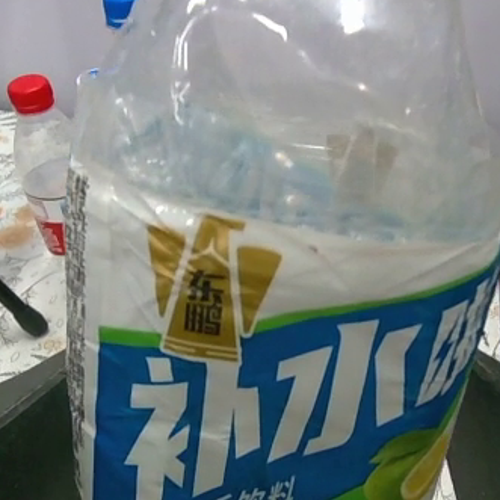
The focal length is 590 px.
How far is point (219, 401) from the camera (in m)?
0.076
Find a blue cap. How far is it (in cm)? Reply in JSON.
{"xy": [117, 2], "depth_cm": 40.0}
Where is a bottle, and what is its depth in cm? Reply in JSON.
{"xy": [43, 132], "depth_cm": 45.7}
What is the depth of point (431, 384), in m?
0.080
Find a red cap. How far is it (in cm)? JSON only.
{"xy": [29, 92], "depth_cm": 43.7}
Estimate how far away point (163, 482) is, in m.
0.080
